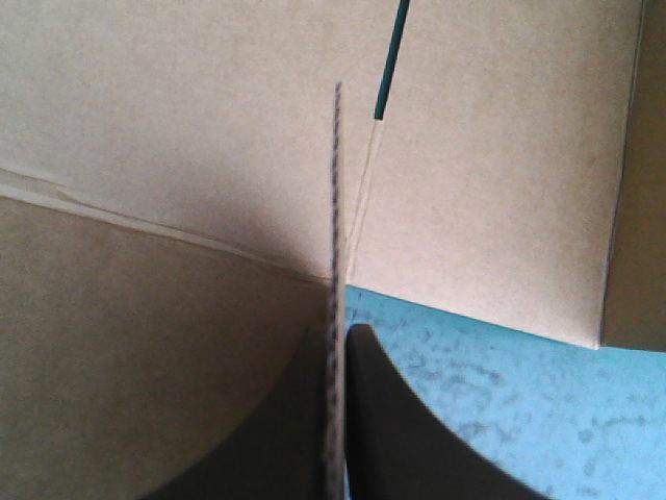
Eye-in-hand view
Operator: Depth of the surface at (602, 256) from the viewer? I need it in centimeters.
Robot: 20.8
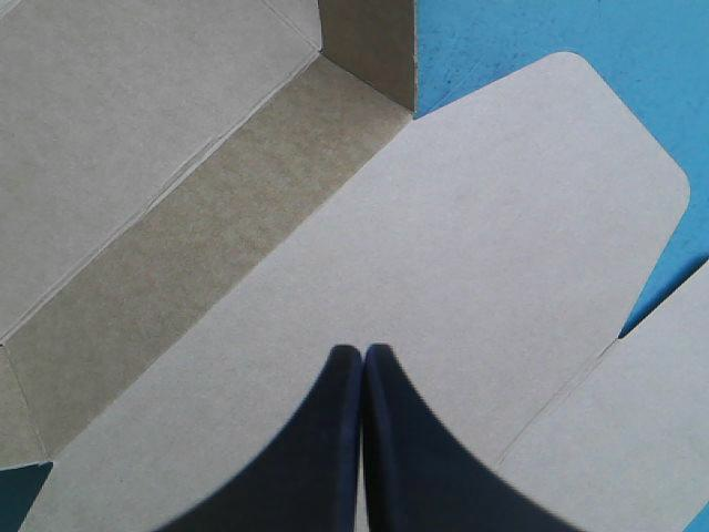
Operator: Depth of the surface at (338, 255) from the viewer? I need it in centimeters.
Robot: 31.9
